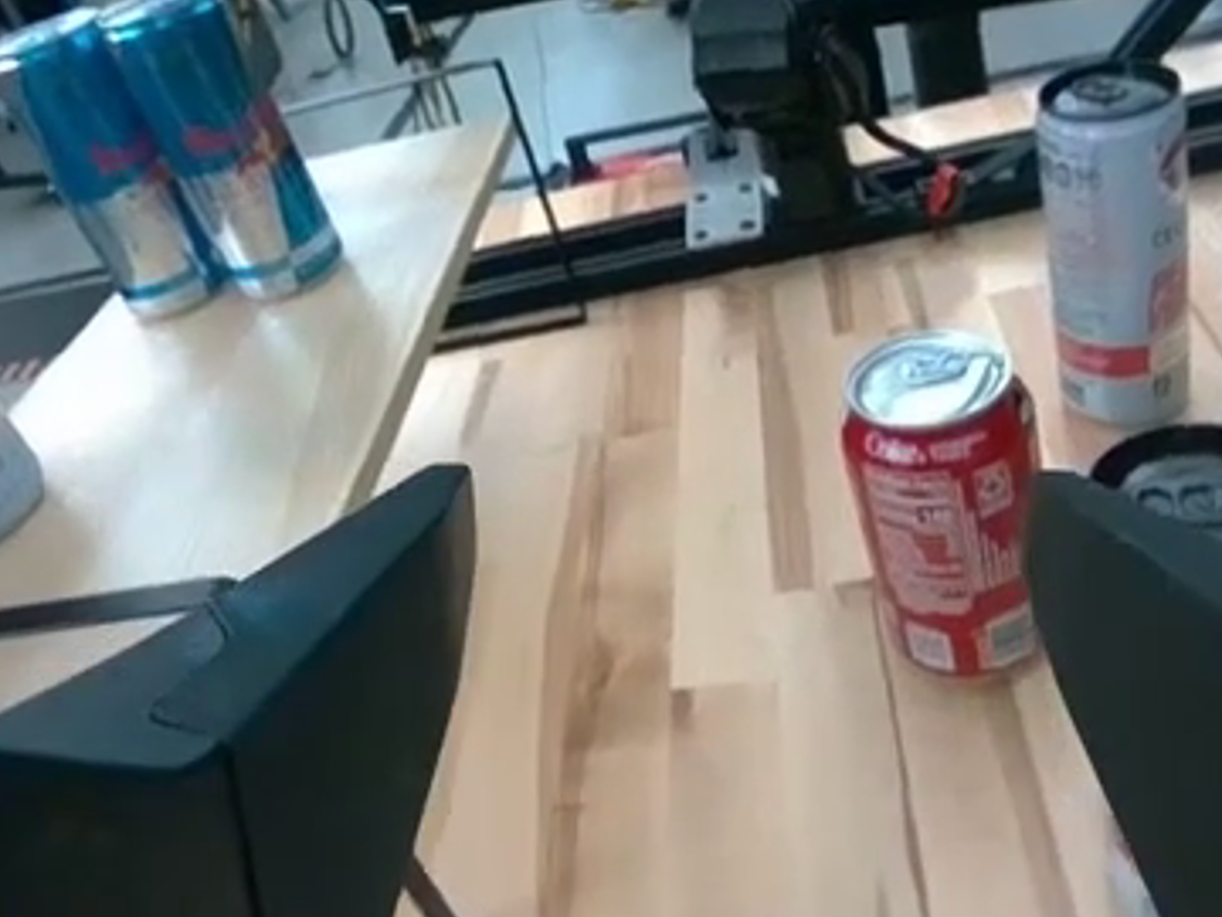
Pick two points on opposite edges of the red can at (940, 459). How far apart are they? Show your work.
True size ~ 12.9 cm
Edge pixels: (940, 331), (940, 674)
Apparent size = 674 - 331 = 343 px
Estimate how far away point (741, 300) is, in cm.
68.0
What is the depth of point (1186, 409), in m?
0.498
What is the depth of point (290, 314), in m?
0.489
